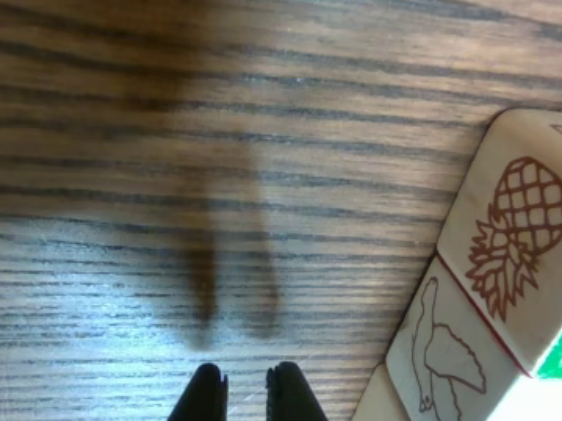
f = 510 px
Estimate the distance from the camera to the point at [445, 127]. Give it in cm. The point at [445, 127] sits 8.4 centimeters from the camera.
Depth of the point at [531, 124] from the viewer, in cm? From the look of it, the point at [531, 124] is 8.0 centimeters from the camera.
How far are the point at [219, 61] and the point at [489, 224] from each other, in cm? The vector from the point at [219, 61] to the point at [489, 224] has a length of 4.9 centimeters.
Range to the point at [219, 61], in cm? The point at [219, 61] appears at a camera distance of 7.0 centimeters.
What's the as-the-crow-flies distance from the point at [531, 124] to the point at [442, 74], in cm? A string stretched from the point at [531, 124] to the point at [442, 74] would measure 1.6 centimeters.
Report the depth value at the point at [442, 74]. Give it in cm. From the look of it, the point at [442, 74] is 7.9 centimeters from the camera.
